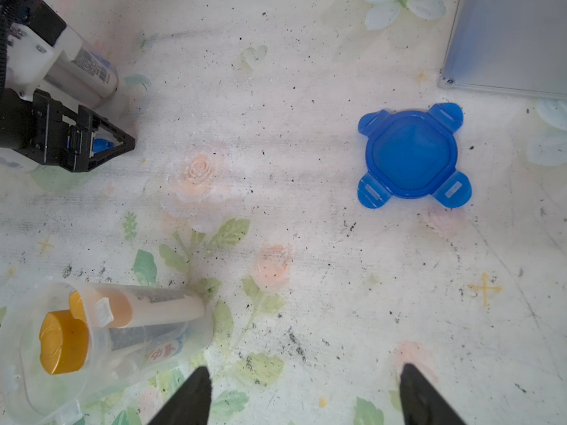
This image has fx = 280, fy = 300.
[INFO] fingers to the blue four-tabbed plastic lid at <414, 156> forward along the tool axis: 210mm
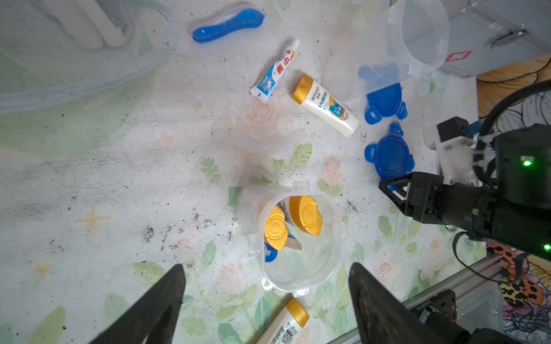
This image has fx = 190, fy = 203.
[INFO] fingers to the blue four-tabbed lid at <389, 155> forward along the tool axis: 282mm
